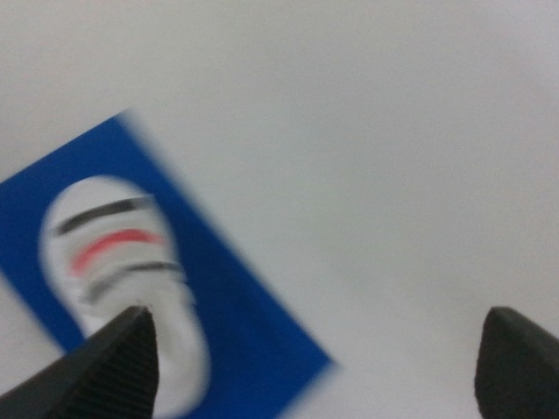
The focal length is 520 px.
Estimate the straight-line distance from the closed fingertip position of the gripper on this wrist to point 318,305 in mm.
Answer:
177

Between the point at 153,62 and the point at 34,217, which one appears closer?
the point at 34,217

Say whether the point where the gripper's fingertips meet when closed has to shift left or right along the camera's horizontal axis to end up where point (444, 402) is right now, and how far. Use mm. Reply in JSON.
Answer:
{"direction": "right", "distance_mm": 84}

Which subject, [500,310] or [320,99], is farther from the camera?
[320,99]

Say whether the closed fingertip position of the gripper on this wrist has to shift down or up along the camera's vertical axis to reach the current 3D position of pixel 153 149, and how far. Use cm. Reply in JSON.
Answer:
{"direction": "up", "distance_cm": 6.7}

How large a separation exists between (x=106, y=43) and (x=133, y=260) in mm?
144

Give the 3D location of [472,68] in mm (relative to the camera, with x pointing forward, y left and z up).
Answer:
(377, -138, 101)

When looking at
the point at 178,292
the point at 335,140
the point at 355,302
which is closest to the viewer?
the point at 178,292

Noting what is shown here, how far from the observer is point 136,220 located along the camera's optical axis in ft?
0.893

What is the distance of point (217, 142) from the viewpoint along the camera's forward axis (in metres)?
0.316

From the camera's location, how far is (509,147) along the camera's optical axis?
0.364m

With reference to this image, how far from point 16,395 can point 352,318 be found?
0.233 meters

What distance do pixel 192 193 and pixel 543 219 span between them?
231 mm

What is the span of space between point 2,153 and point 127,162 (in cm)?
6.5

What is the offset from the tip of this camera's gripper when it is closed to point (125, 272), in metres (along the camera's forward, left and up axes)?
(0.135, 0.082, 0.002)

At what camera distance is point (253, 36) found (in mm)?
344

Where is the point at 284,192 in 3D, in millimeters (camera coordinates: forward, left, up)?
(314, -3, 10)

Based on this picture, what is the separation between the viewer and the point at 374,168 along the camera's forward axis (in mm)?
333

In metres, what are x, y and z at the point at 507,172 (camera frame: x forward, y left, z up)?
(0.356, -0.154, 0.025)

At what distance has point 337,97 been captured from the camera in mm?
343

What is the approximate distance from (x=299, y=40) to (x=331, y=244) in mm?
141

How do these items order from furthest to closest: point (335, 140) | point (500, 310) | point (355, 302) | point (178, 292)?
point (335, 140) > point (355, 302) > point (178, 292) > point (500, 310)

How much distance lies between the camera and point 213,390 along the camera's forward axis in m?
0.265

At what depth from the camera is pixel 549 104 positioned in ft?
1.260

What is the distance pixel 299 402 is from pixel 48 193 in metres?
0.174

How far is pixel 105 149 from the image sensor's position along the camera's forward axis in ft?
0.987
